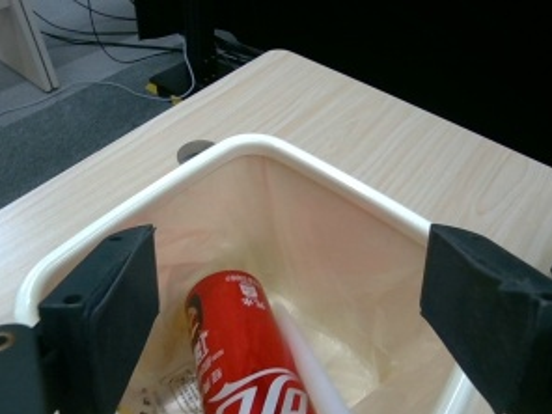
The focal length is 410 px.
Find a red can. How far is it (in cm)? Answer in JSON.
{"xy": [260, 411], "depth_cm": 18.2}
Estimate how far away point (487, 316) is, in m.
0.08
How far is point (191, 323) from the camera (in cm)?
25.3
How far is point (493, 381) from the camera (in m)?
0.08
